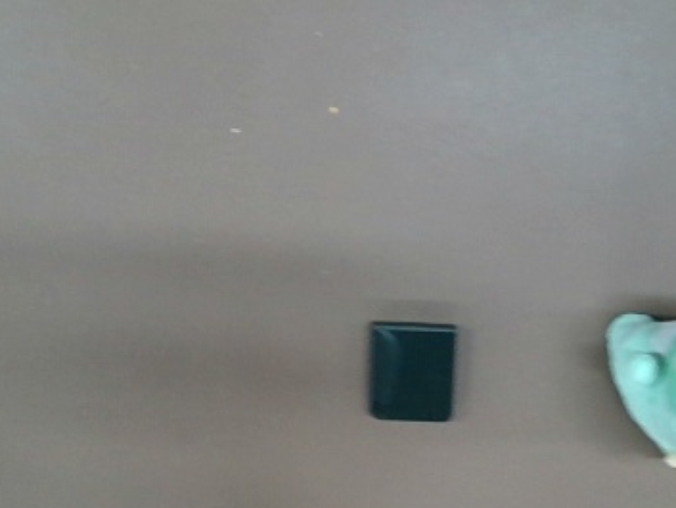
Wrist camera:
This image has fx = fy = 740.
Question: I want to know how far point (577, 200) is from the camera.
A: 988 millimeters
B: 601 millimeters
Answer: B

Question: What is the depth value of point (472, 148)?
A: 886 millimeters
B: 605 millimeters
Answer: B

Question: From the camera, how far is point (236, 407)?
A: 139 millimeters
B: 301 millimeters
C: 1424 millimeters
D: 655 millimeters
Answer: D

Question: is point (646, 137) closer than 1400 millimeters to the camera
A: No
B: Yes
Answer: B

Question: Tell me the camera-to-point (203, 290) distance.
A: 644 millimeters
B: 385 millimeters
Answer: A

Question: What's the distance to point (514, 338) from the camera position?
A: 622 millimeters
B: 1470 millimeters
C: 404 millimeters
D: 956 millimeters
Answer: A

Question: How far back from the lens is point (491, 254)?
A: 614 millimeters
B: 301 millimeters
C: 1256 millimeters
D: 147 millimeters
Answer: A

